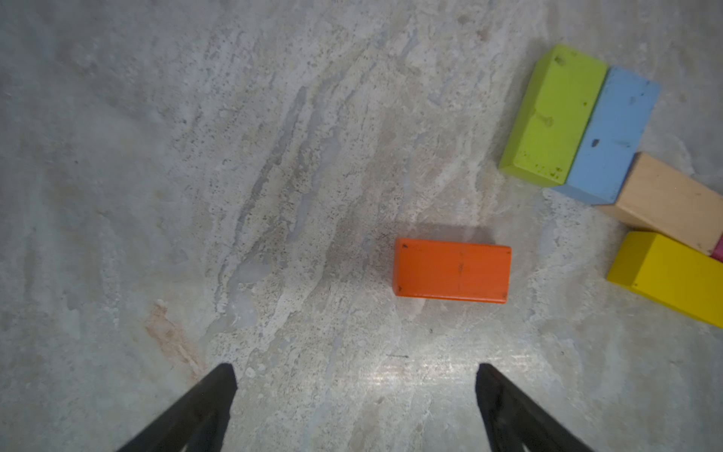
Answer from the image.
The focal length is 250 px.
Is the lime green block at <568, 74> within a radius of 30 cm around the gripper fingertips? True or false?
true
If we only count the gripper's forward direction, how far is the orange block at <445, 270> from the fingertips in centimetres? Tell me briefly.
Roughly 5 cm ahead of the tips.
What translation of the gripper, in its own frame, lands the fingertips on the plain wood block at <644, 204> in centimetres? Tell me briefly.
The fingertips need to go 15 cm to the right, 4 cm up and 6 cm forward.
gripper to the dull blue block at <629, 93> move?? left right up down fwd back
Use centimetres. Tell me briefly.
Estimate: 14 cm to the right, 9 cm up and 8 cm forward.
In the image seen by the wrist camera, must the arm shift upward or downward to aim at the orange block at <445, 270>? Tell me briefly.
Nudge it up.
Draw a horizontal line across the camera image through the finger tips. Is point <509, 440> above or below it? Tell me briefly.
In the camera image, point <509, 440> is below the finger tips.
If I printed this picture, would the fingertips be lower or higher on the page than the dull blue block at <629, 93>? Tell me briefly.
The fingertips are lower in the picture.
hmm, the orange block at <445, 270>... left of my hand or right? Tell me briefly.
My answer: right.
